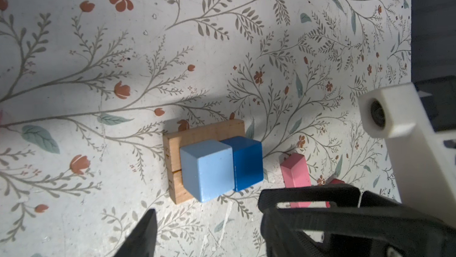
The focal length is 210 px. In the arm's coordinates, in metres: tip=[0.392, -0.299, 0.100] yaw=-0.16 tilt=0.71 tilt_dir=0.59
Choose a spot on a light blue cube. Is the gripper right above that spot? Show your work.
Light blue cube: at (207, 170)
Going straight down, the gripper lands at: (152, 170)
Error right in the image ≈ 0.024 m
Error up in the image ≈ 0.008 m
Image right, in the arm's axes = (cos(yaw), sin(yaw)) = (cos(-0.16), sin(-0.16)) = (0.987, -0.159)
Image up, in the arm's axes = (-sin(yaw), cos(yaw)) = (0.159, 0.987)
Move = error right × image right + error up × image up = 0.024 × (0.987, -0.159) + 0.008 × (0.159, 0.987) = (0.025, 0.004) m
New position = tip + move = (0.392, -0.299) + (0.025, 0.004) = (0.417, -0.295) m
Distance to move = √(0.025² + 0.004²) = 0.025 m
Lined up (within 0.02 m)? 0.025 ≥ 0.02, so no
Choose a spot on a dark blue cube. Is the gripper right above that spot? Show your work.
Dark blue cube: at (247, 162)
Going straight down, the gripper lands at: (152, 170)
Error right in the image ≈ 0.060 m
Error up in the image ≈ 0.007 m
Image right, in the arm's axes = (cos(yaw), sin(yaw)) = (cos(-0.16), sin(-0.16)) = (0.987, -0.159)
Image up, in the arm's axes = (-sin(yaw), cos(yaw)) = (0.159, 0.987)
Move = error right × image right + error up × image up = 0.060 × (0.987, -0.159) + 0.007 × (0.159, 0.987) = (0.060, -0.003) m
New position = tip + move = (0.392, -0.299) + (0.060, -0.003) = (0.452, -0.302) m
Distance to move = √(0.060² + (-0.003)²) = 0.060 m
Lined up (within 0.02 m)? 0.060 ≥ 0.02, so no
